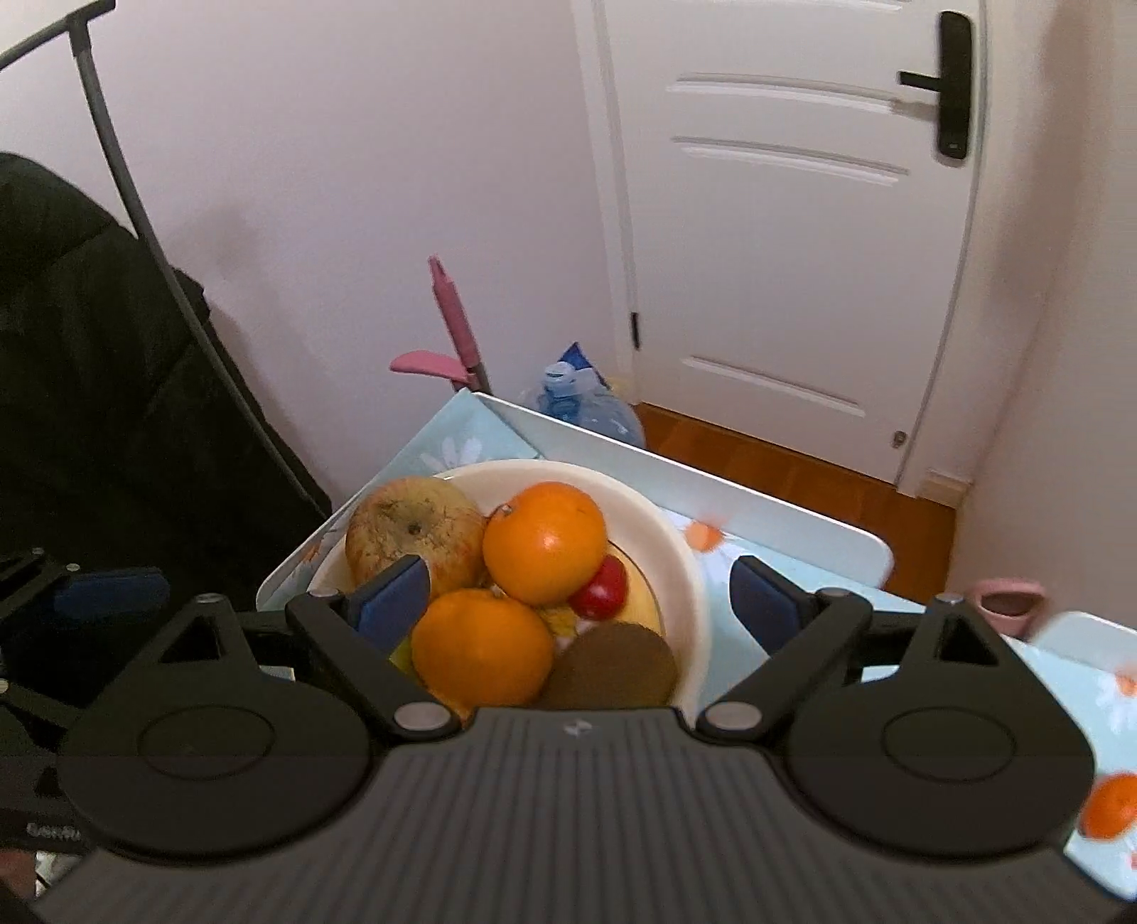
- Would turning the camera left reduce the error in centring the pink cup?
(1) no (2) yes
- (1) no
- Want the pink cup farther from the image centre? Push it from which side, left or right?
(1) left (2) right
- (1) left
